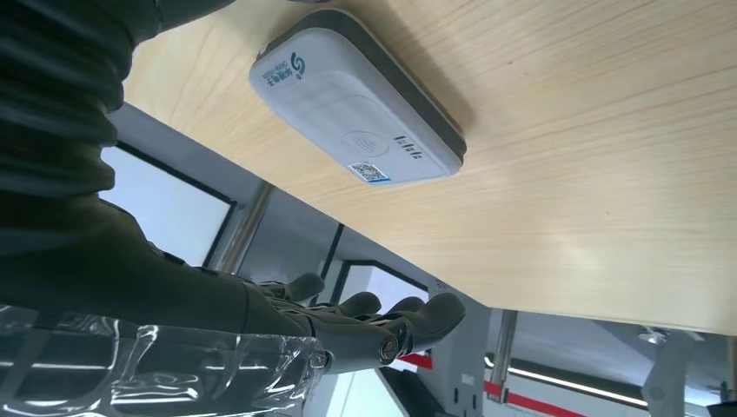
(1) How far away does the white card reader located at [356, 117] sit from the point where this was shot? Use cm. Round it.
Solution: 21 centimetres from the camera.
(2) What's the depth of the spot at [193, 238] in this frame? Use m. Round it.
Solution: Close to 2.69 metres.
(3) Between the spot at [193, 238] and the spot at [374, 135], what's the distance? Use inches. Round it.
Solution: Approximately 109 inches.
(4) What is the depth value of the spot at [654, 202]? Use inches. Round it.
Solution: 10 inches from the camera.
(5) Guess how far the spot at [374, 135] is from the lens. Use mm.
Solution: The spot at [374, 135] sits about 225 millimetres away.
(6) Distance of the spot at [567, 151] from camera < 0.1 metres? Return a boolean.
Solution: False
